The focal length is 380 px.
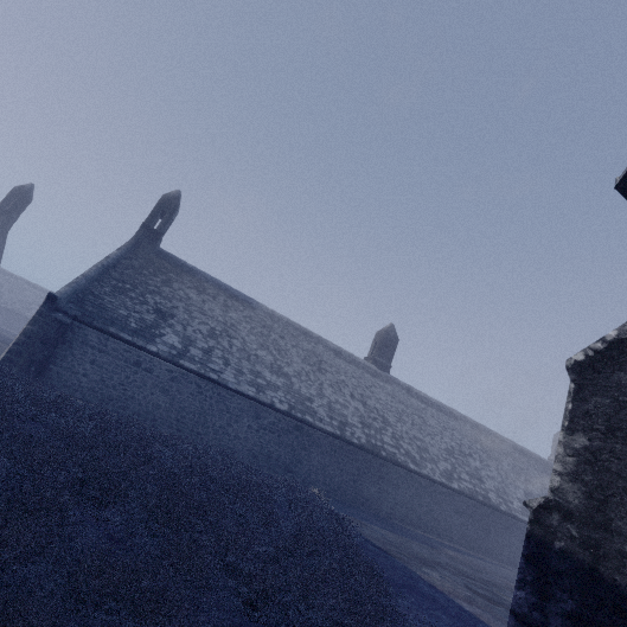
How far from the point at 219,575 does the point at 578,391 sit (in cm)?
476

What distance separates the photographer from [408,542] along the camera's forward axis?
50.7ft

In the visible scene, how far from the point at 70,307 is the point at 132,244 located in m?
7.11

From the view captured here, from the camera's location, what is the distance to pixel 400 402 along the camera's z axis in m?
28.2

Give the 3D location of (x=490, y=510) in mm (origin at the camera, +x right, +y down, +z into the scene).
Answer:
(11232, 12463, 24415)

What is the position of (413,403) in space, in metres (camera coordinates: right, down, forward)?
(7.68, 6.90, 29.38)

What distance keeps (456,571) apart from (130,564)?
1355 cm

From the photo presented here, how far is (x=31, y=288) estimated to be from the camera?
7285 cm

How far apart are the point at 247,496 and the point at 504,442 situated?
32301 mm

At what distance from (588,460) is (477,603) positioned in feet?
25.2

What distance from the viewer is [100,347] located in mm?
16640

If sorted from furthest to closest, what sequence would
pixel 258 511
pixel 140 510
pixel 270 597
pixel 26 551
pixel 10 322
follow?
pixel 10 322, pixel 258 511, pixel 140 510, pixel 270 597, pixel 26 551

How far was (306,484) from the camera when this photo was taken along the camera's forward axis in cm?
1964

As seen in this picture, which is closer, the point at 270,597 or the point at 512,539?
the point at 270,597

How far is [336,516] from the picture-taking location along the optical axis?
10.8 meters

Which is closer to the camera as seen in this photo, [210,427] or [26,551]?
[26,551]

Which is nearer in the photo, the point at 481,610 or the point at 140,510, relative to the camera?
the point at 140,510

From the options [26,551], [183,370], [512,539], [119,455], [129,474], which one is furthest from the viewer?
[512,539]

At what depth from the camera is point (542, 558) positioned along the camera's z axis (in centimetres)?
428

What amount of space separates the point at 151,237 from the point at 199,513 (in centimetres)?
2090

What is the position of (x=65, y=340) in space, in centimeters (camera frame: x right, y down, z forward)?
(-1029, 111, 1616)

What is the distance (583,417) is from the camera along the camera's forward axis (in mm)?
4600

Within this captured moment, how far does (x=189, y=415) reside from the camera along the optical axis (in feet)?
58.3
